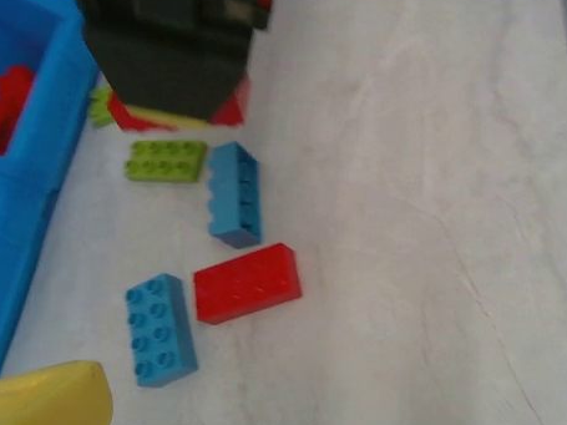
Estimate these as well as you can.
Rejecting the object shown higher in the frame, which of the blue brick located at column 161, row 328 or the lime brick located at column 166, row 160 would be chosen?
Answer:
the blue brick
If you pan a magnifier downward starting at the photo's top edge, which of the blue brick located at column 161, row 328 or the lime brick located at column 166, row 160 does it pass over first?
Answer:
the lime brick
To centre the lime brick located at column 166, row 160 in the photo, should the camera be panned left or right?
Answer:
left
